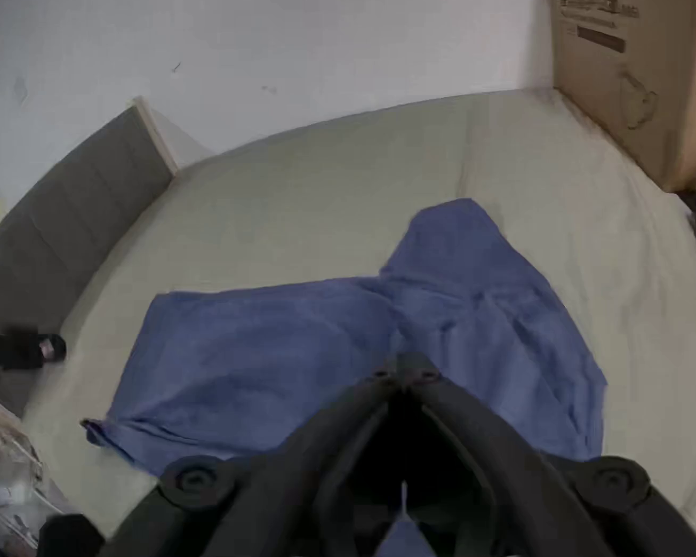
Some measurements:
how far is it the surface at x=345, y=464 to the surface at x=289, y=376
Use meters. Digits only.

0.30

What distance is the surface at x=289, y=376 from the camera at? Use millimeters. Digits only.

346

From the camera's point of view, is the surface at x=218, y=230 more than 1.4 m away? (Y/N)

N

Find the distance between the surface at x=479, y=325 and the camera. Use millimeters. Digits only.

302

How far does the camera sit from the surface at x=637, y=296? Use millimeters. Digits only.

238

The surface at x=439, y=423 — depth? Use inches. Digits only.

3

